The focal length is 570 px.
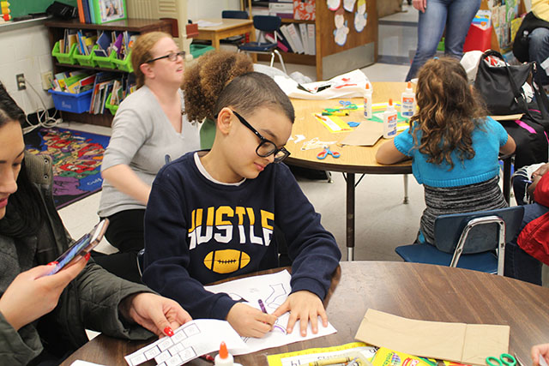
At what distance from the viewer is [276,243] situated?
1633mm

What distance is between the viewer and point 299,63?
23.8 ft

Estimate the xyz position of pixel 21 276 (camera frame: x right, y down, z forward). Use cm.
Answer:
(-49, 18, 110)

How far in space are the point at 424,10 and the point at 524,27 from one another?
1.65 metres

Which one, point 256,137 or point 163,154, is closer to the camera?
point 256,137

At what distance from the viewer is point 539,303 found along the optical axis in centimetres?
124

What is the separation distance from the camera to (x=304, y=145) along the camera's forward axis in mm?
2535

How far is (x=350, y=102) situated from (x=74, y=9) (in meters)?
3.21

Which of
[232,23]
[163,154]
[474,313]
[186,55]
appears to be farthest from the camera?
[232,23]

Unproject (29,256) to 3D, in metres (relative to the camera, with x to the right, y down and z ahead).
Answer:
(-0.57, 0.17, 1.33)

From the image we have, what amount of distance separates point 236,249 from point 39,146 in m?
3.69

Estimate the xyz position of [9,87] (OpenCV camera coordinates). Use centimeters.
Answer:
(-231, -84, 499)

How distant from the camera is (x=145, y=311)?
3.97 ft

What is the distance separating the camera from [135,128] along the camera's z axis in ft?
7.75

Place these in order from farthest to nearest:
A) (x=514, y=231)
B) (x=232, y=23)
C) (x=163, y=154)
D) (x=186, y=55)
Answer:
(x=232, y=23) → (x=186, y=55) → (x=163, y=154) → (x=514, y=231)

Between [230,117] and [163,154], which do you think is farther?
[163,154]

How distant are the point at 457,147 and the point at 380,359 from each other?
47.7 inches

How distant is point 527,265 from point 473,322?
1.20 m

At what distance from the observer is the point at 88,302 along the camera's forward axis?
1.31m

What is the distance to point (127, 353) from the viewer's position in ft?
3.77

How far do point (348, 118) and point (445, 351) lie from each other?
1862 mm

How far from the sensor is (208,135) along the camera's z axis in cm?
243
